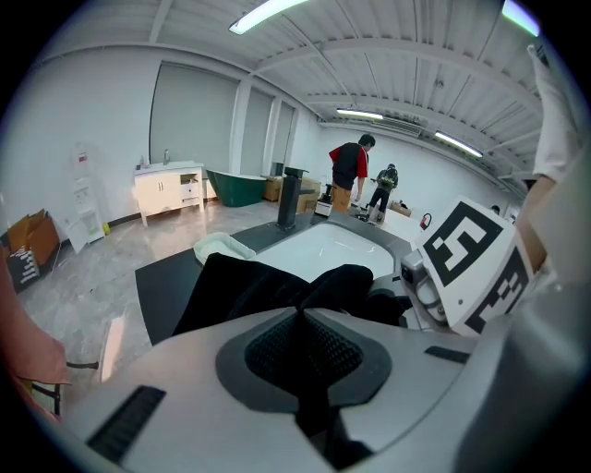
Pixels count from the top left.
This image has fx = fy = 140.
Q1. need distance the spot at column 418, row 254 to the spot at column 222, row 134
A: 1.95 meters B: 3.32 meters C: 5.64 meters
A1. B

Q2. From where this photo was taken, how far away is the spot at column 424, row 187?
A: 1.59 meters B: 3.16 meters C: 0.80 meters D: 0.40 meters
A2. B

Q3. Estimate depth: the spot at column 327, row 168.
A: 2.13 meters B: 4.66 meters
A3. B

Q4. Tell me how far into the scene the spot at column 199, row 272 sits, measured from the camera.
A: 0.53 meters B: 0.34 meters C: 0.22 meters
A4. C

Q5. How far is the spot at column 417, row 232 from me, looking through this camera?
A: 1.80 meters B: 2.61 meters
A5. A

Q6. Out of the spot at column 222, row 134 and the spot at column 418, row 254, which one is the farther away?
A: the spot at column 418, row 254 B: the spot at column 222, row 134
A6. B

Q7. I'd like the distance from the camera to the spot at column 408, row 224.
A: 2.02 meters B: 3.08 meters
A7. A

